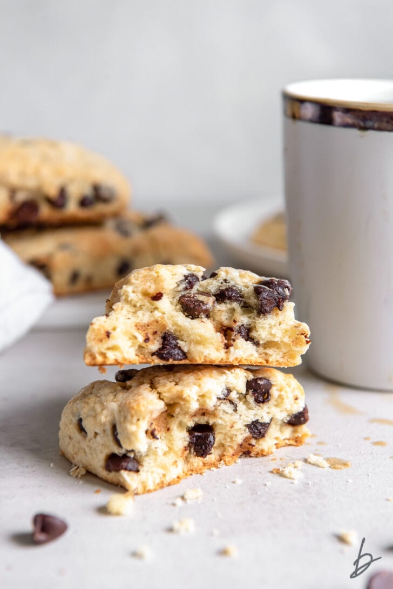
How far is the chocolate chip scone near (180,422) from where the picture was taken (cm)? Reply in plain English. It's about 33.1 centimetres away.
How long is the top scone half near (197,319) in reality (cm)? Reply in plain English. Approximately 6.1 centimetres.
Can I get the width of the chocolate chip near (272,295) (cm)? Reply in plain English. Roughly 1.0 centimetres.
Tell me the distance from the viewpoint to the top scone half near (197,319). [cm] Reply in plain English. Depth: 32.9 centimetres.
What's the span of the chocolate chip scone near (180,422) along its longest direction (cm)? Reply in plain English. Somewhere around 7.1 centimetres.
From this vantage point, how far off is the chocolate chip near (272,295) (cm)? Reply in plain English. Close to 33.2 centimetres.
